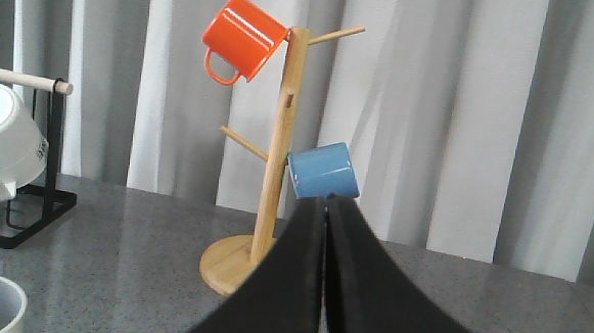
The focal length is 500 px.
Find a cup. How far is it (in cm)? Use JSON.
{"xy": [243, 34], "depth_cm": 51.8}
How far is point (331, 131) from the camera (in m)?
0.715
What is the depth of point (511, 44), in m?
0.647
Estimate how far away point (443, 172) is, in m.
0.710
